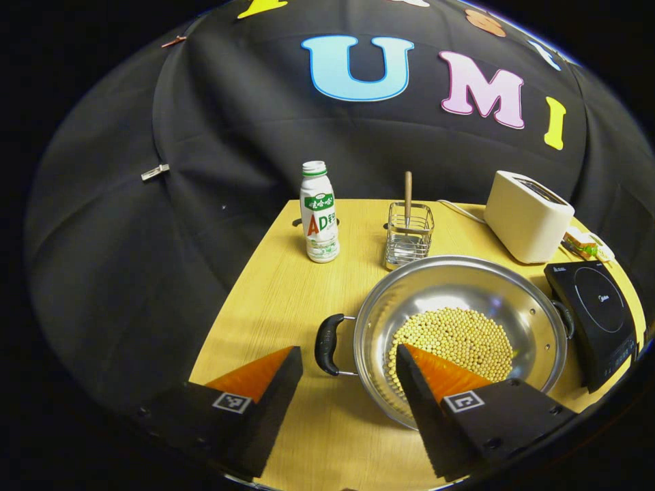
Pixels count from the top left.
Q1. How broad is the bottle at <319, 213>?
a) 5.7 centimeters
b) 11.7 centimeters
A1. a) 5.7 centimeters

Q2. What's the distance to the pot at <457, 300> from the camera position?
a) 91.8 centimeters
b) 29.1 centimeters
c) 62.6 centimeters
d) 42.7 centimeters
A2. b) 29.1 centimeters

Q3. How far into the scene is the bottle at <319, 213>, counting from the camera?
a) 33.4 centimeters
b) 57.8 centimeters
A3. a) 33.4 centimeters

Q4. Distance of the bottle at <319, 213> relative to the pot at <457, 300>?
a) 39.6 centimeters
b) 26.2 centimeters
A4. b) 26.2 centimeters

